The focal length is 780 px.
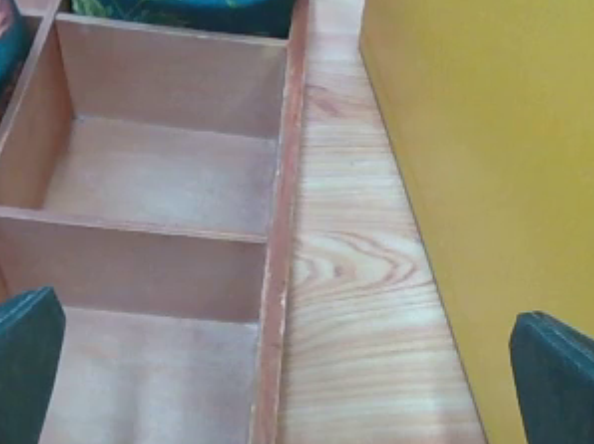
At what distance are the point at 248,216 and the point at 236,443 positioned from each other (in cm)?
8.5

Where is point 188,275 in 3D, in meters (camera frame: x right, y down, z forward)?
(-0.033, 0.016, 0.235)

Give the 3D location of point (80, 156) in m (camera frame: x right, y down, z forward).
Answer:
(-0.081, -0.025, 0.289)

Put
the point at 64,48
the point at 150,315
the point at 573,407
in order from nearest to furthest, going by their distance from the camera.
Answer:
the point at 573,407
the point at 150,315
the point at 64,48

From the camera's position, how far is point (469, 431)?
0.780 ft

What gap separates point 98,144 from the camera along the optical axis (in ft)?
0.964

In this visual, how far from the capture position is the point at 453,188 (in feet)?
0.808

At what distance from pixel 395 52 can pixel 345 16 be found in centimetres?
7.4

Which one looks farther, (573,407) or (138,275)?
(138,275)

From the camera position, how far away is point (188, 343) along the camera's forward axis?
24.7cm

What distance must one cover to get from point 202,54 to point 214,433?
5.11 inches

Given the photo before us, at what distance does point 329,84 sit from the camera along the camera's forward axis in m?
0.328

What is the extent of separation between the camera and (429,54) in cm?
25.8

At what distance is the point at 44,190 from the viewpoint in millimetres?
272

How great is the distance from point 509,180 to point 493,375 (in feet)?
0.194

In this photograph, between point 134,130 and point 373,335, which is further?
point 134,130

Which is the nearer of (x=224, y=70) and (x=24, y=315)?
(x=24, y=315)

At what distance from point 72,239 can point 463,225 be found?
11.7 cm

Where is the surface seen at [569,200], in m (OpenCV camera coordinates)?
(0.062, -0.005, 0.177)

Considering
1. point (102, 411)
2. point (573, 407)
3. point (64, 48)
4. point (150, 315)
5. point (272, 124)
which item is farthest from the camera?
point (272, 124)

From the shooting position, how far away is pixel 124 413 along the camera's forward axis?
0.756 ft

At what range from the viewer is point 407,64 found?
27.9 centimetres

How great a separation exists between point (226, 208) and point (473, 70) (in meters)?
0.103
